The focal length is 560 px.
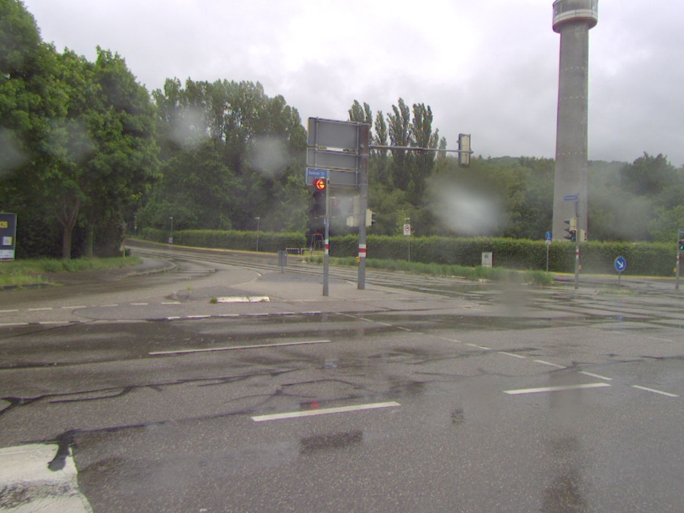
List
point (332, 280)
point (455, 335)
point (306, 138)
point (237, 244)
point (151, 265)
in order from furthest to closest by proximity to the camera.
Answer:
point (237, 244) > point (151, 265) > point (332, 280) > point (306, 138) > point (455, 335)

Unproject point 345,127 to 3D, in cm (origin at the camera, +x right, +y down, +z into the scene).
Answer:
(9, -469, 2110)

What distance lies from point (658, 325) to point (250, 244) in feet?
218

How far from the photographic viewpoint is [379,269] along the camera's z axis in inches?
1637

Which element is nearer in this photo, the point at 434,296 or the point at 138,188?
the point at 434,296

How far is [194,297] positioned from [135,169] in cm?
1726

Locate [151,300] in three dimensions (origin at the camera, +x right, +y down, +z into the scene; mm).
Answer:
(-4539, 996, 12878)

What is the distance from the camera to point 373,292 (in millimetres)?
17600

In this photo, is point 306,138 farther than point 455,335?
Yes

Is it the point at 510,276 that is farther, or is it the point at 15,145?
the point at 510,276

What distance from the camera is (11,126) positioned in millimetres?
19350

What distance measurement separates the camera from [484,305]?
50.6 feet

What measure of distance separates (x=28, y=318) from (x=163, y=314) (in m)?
2.54

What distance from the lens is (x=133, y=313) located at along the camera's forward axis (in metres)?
11.1

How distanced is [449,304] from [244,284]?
6.66m

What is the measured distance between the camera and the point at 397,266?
39581 mm

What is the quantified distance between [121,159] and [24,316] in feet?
58.5

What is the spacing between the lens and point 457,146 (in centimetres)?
2329

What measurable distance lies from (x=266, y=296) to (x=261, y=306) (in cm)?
221

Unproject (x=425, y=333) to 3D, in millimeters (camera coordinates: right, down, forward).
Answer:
(1385, 1260, 9703)

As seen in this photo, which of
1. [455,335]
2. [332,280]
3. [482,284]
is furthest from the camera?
[482,284]

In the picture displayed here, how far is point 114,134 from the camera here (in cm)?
2711

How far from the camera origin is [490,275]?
31.9 meters
